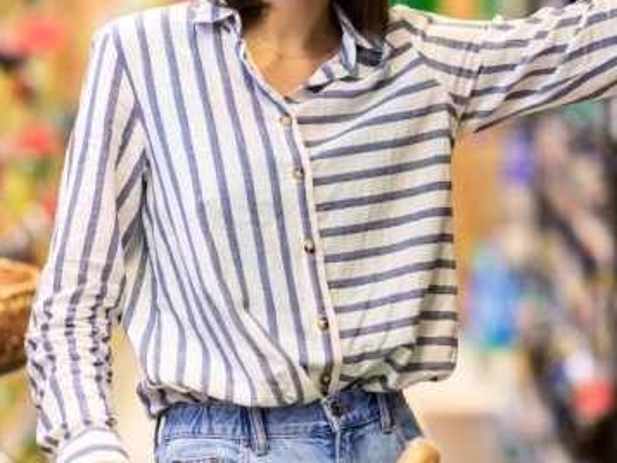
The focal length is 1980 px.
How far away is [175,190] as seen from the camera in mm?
2251

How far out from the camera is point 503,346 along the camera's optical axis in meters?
10.0

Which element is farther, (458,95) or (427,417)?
(427,417)

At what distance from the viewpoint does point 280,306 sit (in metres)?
2.22

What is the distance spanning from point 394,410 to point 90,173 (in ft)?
1.44

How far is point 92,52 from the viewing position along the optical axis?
231 centimetres

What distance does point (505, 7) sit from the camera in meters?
12.6

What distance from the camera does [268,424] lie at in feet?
7.23

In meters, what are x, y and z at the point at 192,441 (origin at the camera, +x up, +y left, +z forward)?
(-0.23, 0.13, 2.21)

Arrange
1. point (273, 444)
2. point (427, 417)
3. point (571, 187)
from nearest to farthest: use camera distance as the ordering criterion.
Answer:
point (273, 444) < point (571, 187) < point (427, 417)

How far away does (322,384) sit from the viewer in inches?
86.9

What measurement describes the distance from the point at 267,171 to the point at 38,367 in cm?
34

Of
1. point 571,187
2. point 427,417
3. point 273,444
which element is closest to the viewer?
point 273,444

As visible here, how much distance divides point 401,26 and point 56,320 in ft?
1.75

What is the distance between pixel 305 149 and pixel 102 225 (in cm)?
24

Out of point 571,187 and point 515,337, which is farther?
point 515,337

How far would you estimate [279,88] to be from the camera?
2.27 m

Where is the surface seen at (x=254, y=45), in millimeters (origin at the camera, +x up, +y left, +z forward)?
(215, 62, 2300)

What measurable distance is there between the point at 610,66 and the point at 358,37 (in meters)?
0.31

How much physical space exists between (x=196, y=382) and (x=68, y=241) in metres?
0.21

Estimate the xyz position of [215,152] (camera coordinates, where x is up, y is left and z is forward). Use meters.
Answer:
(0.09, 0.10, 2.22)

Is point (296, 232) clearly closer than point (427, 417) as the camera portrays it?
Yes

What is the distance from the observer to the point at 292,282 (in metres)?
2.22
